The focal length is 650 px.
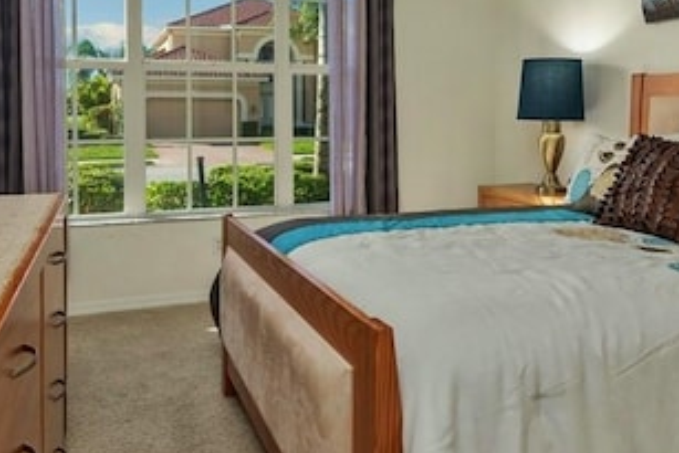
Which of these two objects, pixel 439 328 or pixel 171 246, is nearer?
pixel 439 328

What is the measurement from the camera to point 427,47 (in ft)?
14.2

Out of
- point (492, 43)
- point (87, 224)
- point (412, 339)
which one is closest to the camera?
point (412, 339)

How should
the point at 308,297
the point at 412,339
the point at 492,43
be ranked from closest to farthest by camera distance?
the point at 412,339 < the point at 308,297 < the point at 492,43

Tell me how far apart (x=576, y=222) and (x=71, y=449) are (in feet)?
6.59

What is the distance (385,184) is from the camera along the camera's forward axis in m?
4.17

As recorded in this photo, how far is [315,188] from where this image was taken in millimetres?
4353

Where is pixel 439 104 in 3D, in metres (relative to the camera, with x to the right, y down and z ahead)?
(0.69, -0.86, 4.42)

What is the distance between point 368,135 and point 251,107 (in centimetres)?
78

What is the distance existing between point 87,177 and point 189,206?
0.62 m

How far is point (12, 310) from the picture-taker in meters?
1.04

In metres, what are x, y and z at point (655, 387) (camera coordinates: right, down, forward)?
(0.68, 0.34, 1.47)

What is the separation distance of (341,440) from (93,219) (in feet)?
9.14

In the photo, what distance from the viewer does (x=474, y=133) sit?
14.9 feet

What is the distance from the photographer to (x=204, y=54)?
12.8ft

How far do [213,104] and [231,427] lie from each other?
2.16 m

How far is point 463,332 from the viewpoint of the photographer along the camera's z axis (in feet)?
4.46

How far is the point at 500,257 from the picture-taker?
1.90 m

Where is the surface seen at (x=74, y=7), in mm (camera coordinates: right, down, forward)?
(-1534, -1268, 3576)

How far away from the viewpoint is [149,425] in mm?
2479

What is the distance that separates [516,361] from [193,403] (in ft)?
5.41

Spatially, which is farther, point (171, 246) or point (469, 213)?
point (171, 246)

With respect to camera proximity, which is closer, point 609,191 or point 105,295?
point 609,191
